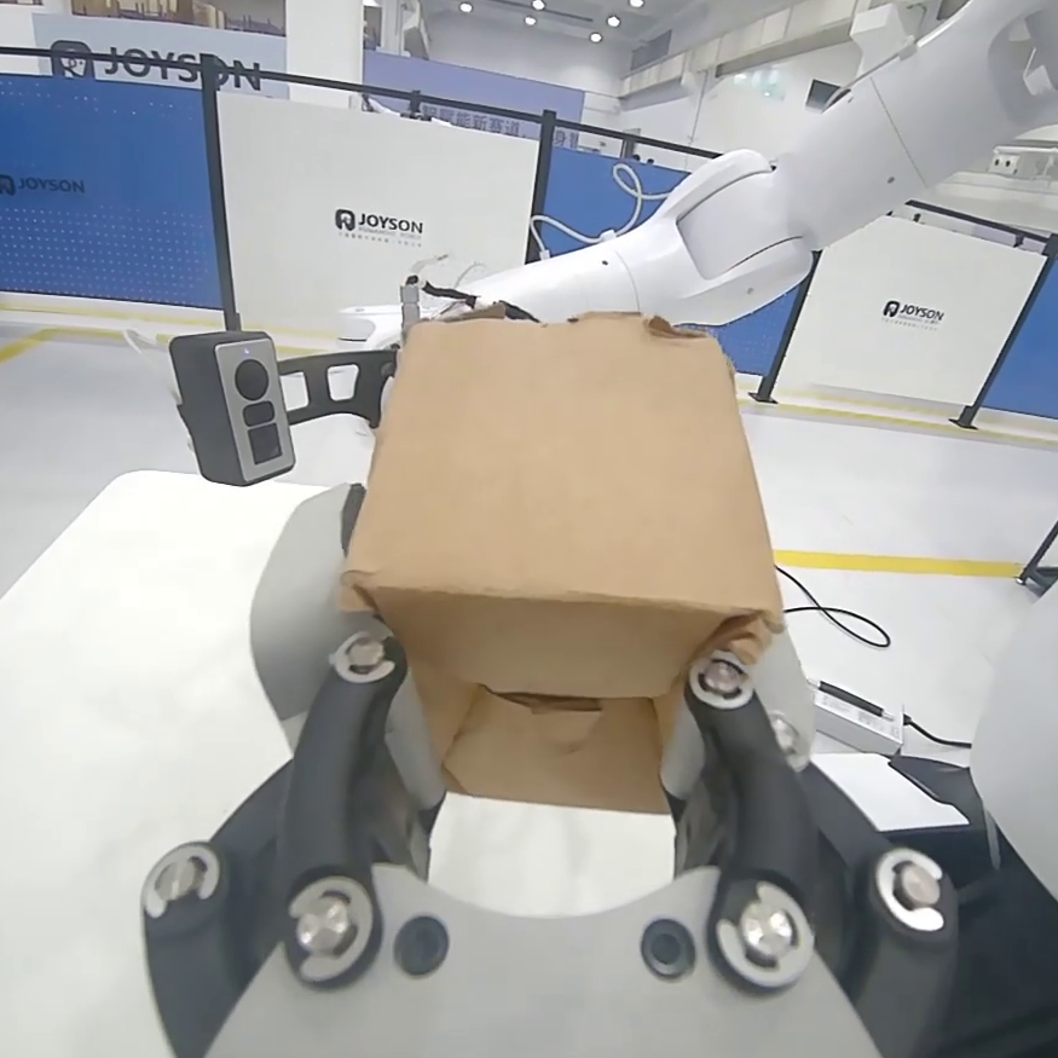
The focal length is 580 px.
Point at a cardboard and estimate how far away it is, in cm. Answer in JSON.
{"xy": [560, 536], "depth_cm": 9.6}
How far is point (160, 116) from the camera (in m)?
2.290
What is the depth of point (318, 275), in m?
2.749
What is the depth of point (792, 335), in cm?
326.9
